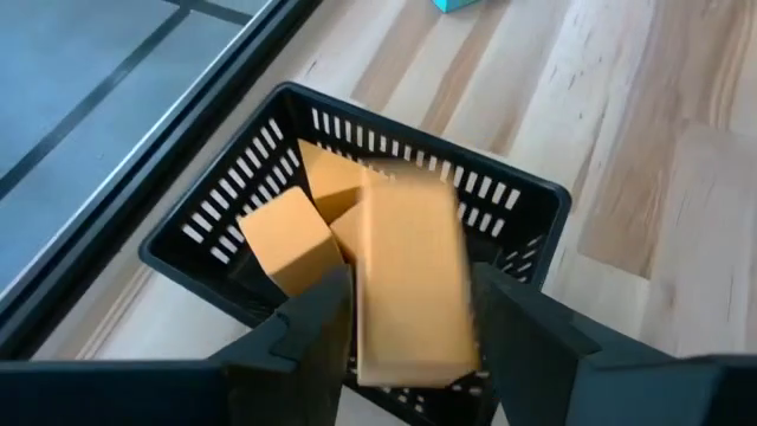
Sideways move to line up with the orange bar, please. (in inches)
0.1 inches left.
hmm, the orange blocks... left of my hand or right?
(A) left
(B) right
(A)
Along the gripper's pointing direction, how far is the fingertip plane from the orange blocks?
(A) 0.7 inches
(B) 2.8 inches
(C) 1.8 inches
(D) 1.2 inches
(C)
